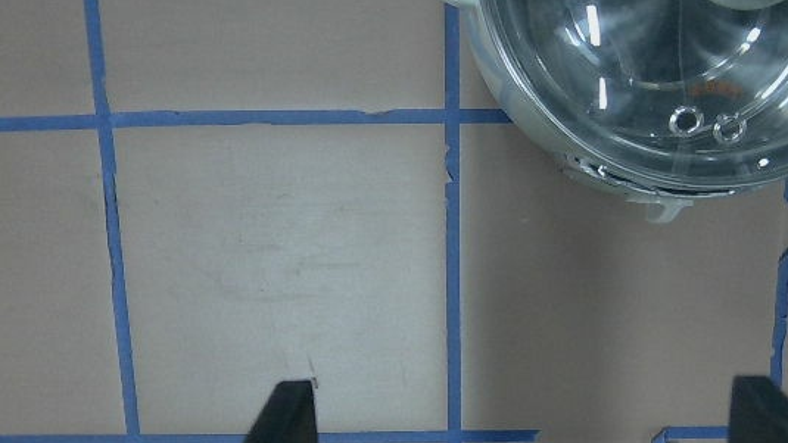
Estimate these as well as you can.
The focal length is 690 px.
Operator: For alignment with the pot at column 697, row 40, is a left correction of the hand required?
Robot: nope
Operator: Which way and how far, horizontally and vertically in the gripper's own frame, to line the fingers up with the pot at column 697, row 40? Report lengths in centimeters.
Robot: right 11.6 centimeters, up 9.7 centimeters
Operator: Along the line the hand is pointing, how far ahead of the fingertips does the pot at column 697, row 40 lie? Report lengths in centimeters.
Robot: about 27.7 centimeters
